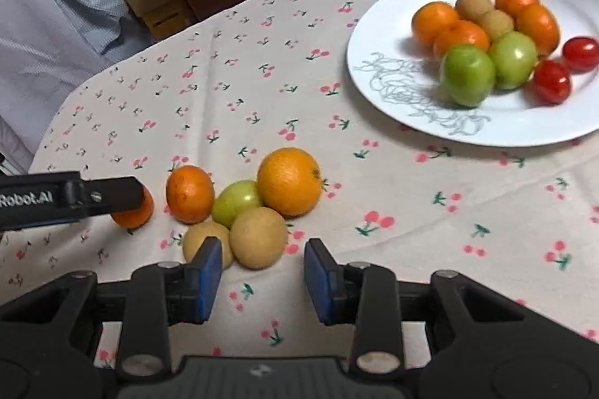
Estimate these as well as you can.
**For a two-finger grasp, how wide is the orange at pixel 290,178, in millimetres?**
about 31mm

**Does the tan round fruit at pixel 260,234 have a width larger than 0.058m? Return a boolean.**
false

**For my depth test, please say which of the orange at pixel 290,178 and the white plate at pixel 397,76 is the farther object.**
the white plate

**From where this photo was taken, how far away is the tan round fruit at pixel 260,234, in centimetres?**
about 18cm

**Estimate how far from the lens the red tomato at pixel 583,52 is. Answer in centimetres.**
about 16cm

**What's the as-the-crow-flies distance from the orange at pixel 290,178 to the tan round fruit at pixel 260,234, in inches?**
about 1in

